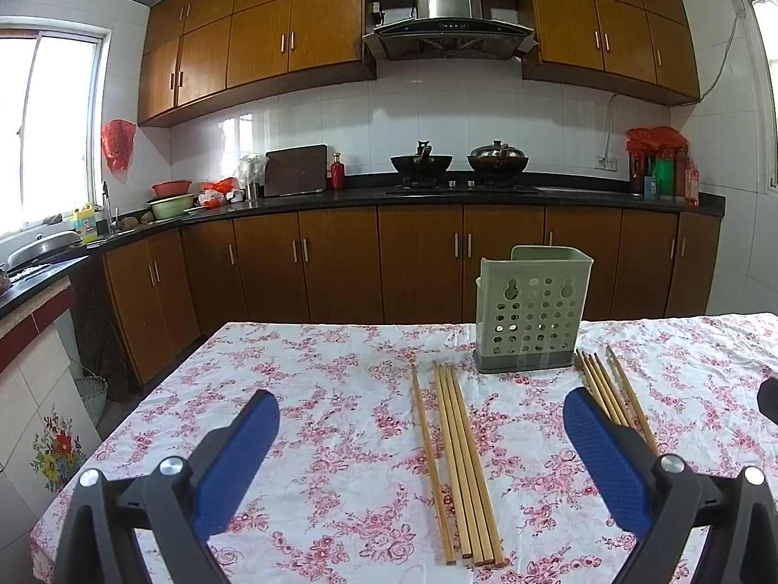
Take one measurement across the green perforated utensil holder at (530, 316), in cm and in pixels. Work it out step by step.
Real size ≈ 15.4 cm
Edge pixels: (530, 370), (536, 245)
Size in the image = sqrt((536 - 530)^2 + (370 - 245)^2) = 125 px
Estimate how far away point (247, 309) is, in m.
1.646
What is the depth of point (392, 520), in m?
0.215
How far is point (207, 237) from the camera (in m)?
1.520
